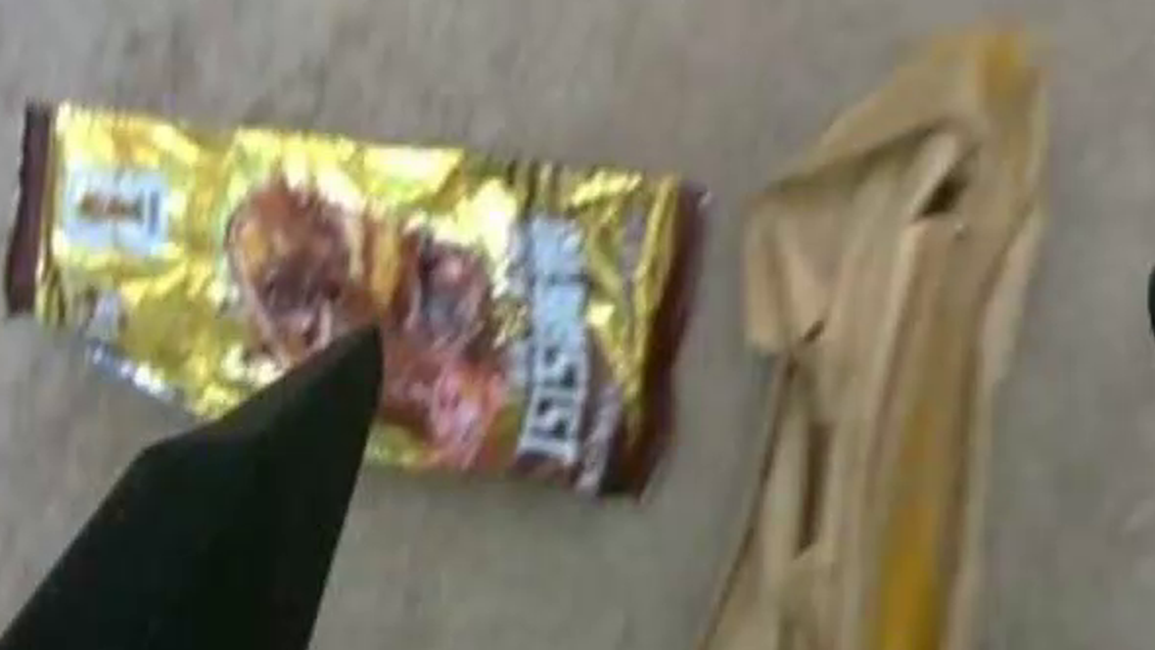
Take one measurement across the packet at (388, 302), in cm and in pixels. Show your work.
True size ≈ 20.7 cm
Edge pixels: (9, 250), (678, 342)
Apparent size = √((678 - 9)² + (342 - 250)²) = 675 px
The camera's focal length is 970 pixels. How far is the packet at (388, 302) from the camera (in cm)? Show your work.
Distance = focal length × true size / apparent size = 970 × 20.7 / 675 = 29.7 cm
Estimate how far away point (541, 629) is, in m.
0.26
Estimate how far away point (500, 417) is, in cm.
27.0
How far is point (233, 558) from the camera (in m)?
0.09
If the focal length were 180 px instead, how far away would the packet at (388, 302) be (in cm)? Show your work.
Distance = focal length × true size / apparent size = 180 × 20.7 / 675 = 5.5 cm
